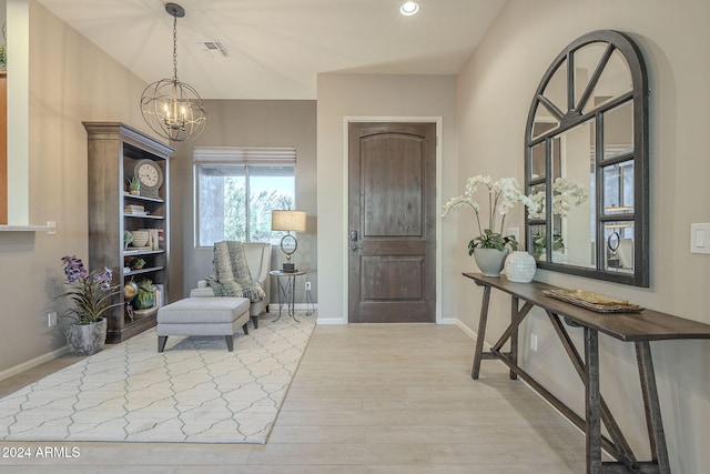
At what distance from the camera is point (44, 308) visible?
2926mm

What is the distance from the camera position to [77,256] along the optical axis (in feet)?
10.7

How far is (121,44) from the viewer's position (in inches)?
138

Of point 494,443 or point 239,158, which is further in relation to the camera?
point 239,158

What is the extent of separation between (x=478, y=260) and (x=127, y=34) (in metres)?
3.89

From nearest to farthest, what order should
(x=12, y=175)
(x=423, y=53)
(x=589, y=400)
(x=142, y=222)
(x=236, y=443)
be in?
1. (x=589, y=400)
2. (x=236, y=443)
3. (x=12, y=175)
4. (x=423, y=53)
5. (x=142, y=222)

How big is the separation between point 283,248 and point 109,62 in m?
2.89

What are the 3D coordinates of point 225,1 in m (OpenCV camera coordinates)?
(-1.06, -1.94, 2.81)

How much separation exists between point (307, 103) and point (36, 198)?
3302 millimetres

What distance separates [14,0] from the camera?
275 cm

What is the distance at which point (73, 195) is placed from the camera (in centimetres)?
323

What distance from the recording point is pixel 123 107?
398cm

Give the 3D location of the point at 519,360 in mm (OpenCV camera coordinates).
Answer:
(1246, 931, 2578)

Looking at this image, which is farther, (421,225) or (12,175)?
(421,225)

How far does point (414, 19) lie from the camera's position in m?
3.06

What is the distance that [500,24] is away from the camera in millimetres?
2922

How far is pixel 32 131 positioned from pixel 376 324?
3712mm

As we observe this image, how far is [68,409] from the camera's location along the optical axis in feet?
6.86

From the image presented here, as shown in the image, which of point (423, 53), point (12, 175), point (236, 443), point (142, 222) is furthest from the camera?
point (142, 222)

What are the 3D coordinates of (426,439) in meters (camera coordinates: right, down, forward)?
(0.38, 1.07, 1.80)

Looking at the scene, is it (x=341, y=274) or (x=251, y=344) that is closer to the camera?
(x=251, y=344)

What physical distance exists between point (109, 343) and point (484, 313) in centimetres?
351

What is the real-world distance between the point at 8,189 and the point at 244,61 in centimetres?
246
